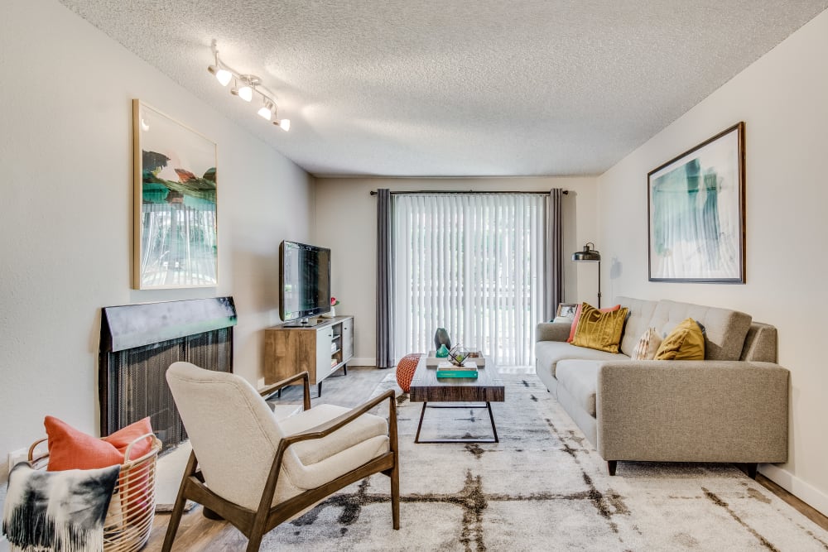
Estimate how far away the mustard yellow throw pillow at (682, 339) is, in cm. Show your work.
Edge pixels: (654, 356), (704, 356)
True size ≈ 29.9 cm
Size in the image = 704 - 654 = 50 px
Focal length ≈ 430 px
Depth = focal length * true size / size in the image = 430 * 29.9 / 50 = 257.1 cm
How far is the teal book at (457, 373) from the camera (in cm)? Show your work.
Edge pixels: (436, 373), (478, 373)
True size ≈ 28.9 cm
Size in the image = 478 - 436 = 42 px
Depth = focal length * true size / size in the image = 430 * 28.9 / 42 = 295.9 cm
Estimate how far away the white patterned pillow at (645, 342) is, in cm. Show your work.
Edge pixels: (654, 328), (639, 360)
True size ≈ 23.3 cm
Size in the image = sqrt((654 - 639)^2 + (360 - 328)^2) = 35 px
Depth = focal length * true size / size in the image = 430 * 23.3 / 35 = 286.3 cm
